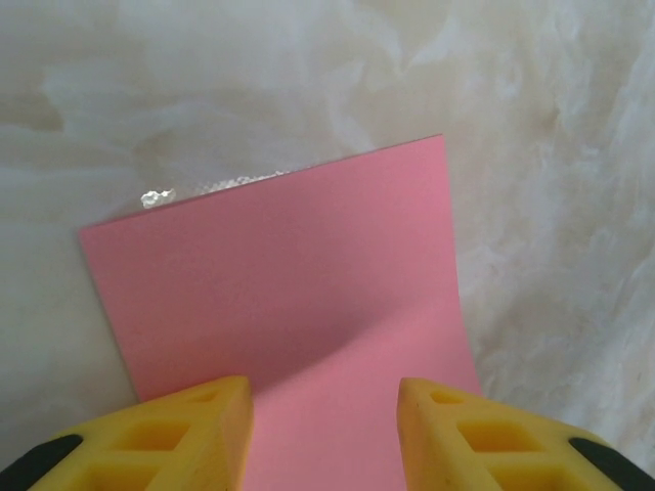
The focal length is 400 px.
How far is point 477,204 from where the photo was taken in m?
0.129

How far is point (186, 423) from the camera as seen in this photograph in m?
0.069

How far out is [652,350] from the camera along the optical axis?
23.4 centimetres

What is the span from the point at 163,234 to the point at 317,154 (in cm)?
3.9

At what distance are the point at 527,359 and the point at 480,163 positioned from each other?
8.6 centimetres

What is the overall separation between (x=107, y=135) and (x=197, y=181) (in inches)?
0.69

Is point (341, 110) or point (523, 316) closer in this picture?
point (341, 110)

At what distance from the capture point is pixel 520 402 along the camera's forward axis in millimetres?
162

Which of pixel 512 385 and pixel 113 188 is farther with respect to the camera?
pixel 512 385

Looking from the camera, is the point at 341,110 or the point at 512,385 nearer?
the point at 341,110

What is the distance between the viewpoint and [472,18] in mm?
114

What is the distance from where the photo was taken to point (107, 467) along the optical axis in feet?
0.190

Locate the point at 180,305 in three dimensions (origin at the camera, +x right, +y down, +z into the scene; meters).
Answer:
(-0.029, 0.012, 0.083)

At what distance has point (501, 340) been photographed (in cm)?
14.8

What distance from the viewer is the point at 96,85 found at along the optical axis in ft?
0.226

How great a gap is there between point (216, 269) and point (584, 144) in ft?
0.503

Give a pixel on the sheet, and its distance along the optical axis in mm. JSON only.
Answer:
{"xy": [298, 277], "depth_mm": 97}

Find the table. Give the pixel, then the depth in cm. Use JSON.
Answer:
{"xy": [532, 123], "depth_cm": 13.8}

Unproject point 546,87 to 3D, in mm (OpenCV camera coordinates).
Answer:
(78, -56, 138)
